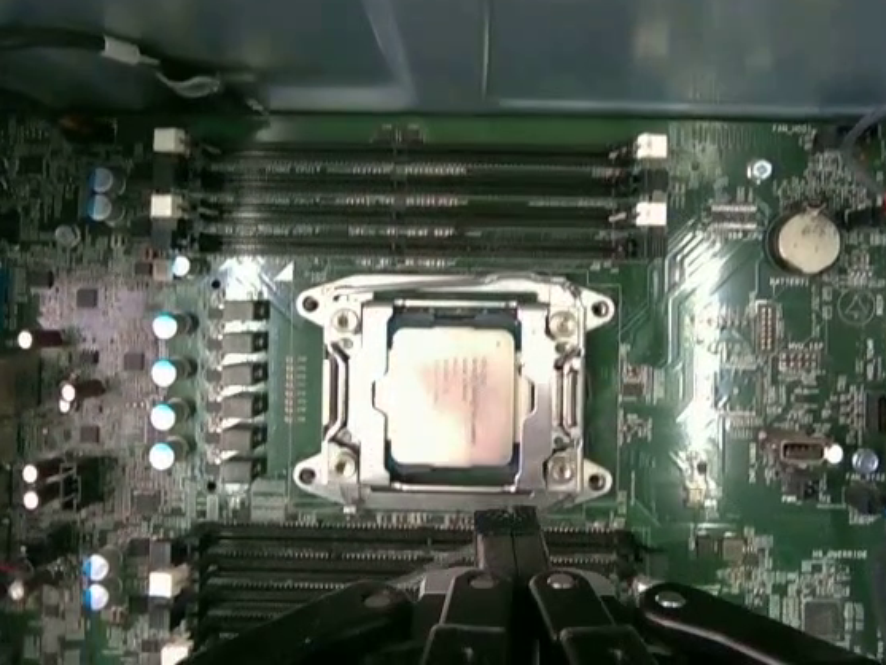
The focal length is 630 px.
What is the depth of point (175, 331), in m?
0.198
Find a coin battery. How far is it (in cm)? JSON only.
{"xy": [804, 239], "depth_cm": 20.0}
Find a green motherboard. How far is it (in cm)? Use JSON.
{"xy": [745, 381], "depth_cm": 20.5}
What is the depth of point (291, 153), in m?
0.206
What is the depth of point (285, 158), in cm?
20.6
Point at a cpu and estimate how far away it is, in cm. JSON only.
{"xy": [450, 403], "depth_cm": 19.7}
